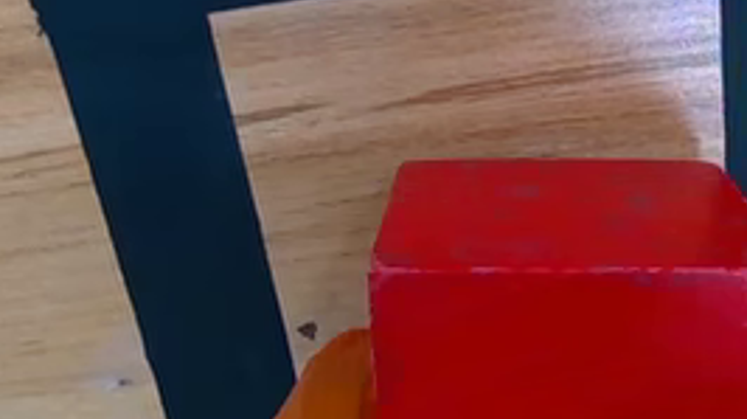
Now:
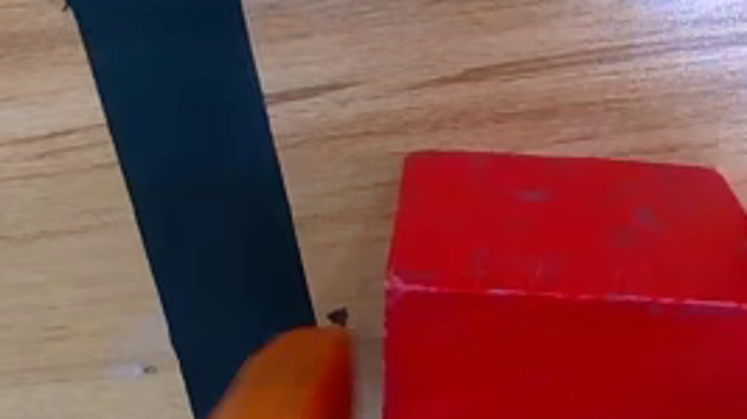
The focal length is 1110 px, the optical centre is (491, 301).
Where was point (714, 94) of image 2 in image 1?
[669, 113]
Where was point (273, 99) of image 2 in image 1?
[243, 120]
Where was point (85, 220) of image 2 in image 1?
[61, 238]
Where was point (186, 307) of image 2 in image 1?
[160, 322]
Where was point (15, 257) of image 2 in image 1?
out of view
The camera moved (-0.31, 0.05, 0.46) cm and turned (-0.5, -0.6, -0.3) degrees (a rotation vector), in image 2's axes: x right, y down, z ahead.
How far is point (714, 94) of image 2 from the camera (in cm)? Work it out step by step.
Same point in image 1: (669, 113)
Lens distortion: small
With the camera's turn undone = (669, 113) rotated by (0.5, 0.6, 0.3) degrees = (682, 104)
Parallax in x = 682 − 714 = -32 px
Pixels from centre = 682 − 491 = 191 px
Depth = (focal length × move right − pixels from centre × move ahead) ÷ parallax = (1110 × (-0.31) − 191 × 0.46) ÷ (-32) = (-344.1 − 87.86) ÷ (-32) = -431.96 ÷ (-32) = 13.5 cm
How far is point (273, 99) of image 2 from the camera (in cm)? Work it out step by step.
Same point in image 1: (243, 120)
Lens distortion: small
With the camera's turn undone = (243, 120) rotated by (0.5, 0.6, 0.3) degrees = (256, 109)
Parallax in x = 256 − 273 = -17 px
Pixels from centre = 256 − 491 = -235 px
Depth = (focal length × move right − pixels from centre × move ahead) ÷ parallax = (1110 × (-0.31) − (-235) × 0.46) ÷ (-17) = (-344.1 − (-108.1)) ÷ (-17) = -236 ÷ (-17) = 13.9 cm
